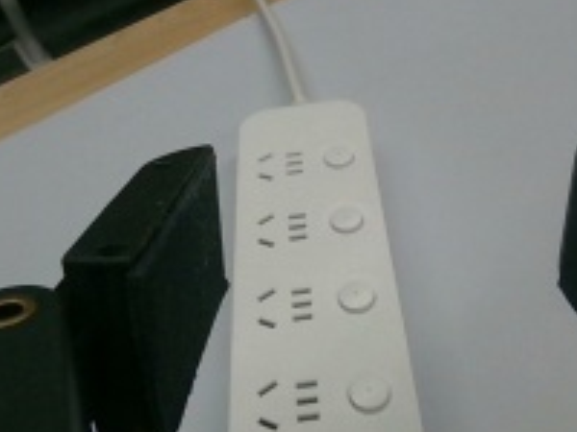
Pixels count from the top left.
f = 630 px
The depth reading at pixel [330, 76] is 41 cm.
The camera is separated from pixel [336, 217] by 28 cm.
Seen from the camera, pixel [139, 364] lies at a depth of 8 cm.
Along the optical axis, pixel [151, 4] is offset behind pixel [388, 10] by 158 cm.
